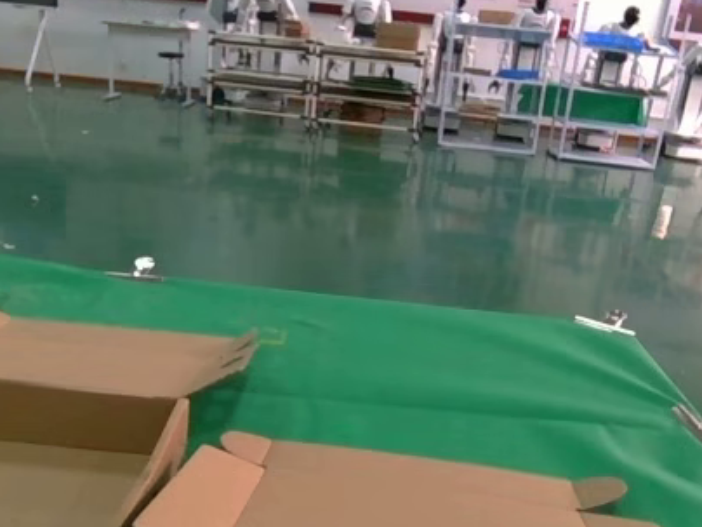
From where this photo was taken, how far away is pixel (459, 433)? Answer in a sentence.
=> Pixel (459, 433) appears at a camera distance of 0.58 meters.
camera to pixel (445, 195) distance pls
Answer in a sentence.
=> Pixel (445, 195) is at a depth of 4.40 meters.
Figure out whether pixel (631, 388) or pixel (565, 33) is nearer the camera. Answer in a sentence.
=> Of the two, pixel (565, 33) and pixel (631, 388), the one nearest the camera is pixel (631, 388).
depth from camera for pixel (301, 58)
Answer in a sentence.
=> Measured from the camera, pixel (301, 58) is 5.70 meters away.
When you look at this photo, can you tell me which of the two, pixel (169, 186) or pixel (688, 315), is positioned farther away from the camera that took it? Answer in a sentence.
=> Between pixel (169, 186) and pixel (688, 315), the greater distance from the camera belongs to pixel (169, 186).
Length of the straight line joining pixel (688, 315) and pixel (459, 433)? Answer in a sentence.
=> The estimated distance from pixel (459, 433) to pixel (688, 315) is 2.79 meters.
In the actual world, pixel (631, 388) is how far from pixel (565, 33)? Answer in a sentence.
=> As the crow flies, pixel (631, 388) to pixel (565, 33) is 5.61 meters.
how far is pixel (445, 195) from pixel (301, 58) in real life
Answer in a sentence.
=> Measured point to point, pixel (301, 58) and pixel (445, 195) are 2.08 meters apart.
